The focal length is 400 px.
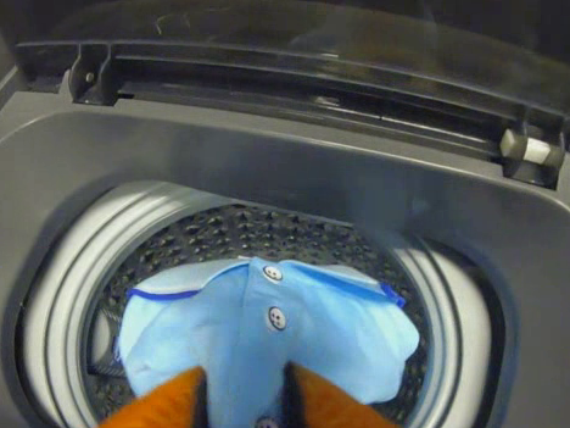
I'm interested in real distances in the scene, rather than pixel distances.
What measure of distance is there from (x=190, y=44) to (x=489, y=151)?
169 millimetres

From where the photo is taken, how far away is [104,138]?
217 mm

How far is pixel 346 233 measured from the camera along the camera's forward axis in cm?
23.9

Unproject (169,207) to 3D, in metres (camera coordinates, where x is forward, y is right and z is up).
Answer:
(0.238, -0.071, 0.004)

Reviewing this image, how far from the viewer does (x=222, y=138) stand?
0.205 meters

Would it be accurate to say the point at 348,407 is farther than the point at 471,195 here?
No

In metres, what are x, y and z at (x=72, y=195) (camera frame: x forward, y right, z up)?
(0.232, -0.137, 0.014)

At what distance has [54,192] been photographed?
8.72 inches

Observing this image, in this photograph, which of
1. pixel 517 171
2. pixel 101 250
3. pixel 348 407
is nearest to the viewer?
pixel 348 407

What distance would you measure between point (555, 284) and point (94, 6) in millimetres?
302

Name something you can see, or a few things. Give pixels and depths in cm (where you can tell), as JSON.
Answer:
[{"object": "grey top deck", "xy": [541, 285], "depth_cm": 18.3}, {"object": "light blue buttoned shirt", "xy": [267, 328]}]

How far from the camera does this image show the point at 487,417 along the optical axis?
184 mm

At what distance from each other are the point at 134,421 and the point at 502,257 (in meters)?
0.209

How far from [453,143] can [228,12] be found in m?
0.136

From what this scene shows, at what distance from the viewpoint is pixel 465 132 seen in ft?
0.626

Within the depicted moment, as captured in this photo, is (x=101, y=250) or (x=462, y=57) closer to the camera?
(x=462, y=57)

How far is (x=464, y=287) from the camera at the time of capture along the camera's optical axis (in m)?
0.221

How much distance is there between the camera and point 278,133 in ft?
0.635
